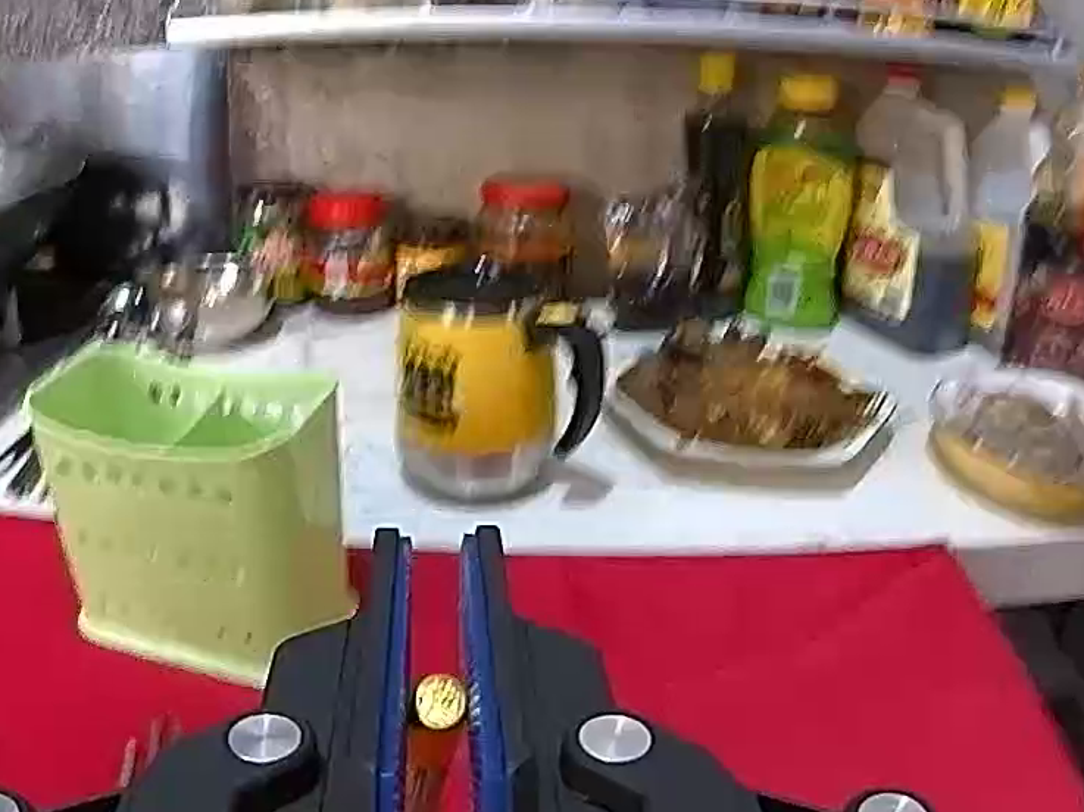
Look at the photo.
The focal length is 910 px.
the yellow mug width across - 123 millimeters.
